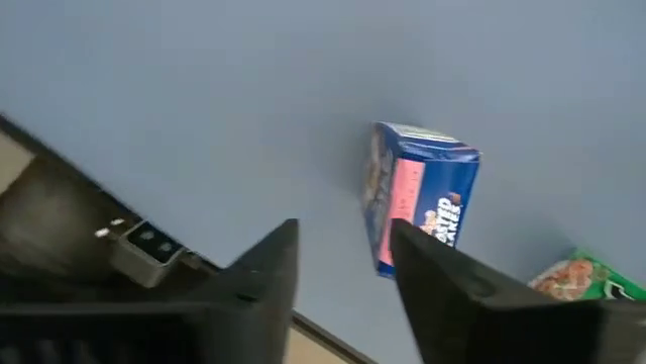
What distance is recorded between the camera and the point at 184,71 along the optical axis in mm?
285

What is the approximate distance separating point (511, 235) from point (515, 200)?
0.103 feet

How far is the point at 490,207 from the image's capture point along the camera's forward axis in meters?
0.281

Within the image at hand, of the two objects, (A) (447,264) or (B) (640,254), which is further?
(B) (640,254)

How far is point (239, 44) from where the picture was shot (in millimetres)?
274

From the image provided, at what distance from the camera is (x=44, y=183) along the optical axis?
32.4 centimetres

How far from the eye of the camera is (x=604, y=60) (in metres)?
0.243

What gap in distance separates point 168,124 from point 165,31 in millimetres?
79

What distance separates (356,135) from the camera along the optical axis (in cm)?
28.0

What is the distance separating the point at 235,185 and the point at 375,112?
143 mm

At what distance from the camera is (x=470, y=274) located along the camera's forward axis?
68 millimetres

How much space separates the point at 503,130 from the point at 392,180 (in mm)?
157

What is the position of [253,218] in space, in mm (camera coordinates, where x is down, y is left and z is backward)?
(36, 63, -312)

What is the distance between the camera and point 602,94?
249 mm

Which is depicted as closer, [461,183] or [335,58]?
[461,183]

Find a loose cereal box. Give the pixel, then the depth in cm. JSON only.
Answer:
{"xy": [419, 197], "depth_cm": 15.8}

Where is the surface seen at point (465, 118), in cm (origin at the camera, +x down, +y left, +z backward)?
(-5.0, -11.8, -26.6)

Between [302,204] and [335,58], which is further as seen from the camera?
[302,204]
